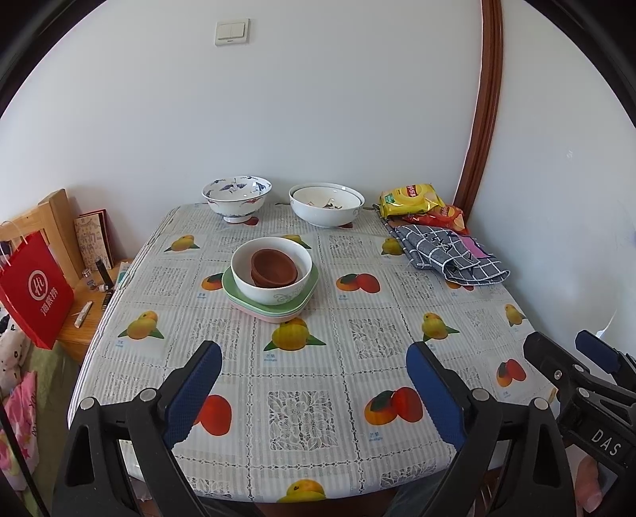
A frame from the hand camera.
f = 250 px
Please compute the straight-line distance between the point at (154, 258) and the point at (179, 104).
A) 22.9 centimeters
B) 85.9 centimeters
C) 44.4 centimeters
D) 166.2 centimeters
C
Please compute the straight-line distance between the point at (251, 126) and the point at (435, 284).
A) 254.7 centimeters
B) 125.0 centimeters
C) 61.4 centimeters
C
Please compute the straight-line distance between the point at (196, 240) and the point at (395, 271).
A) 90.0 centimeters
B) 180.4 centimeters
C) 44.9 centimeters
C
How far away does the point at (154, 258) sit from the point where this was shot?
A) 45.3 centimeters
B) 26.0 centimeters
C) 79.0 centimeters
A
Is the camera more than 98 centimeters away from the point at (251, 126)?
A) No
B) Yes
A
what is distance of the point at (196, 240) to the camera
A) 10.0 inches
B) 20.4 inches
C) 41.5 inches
B
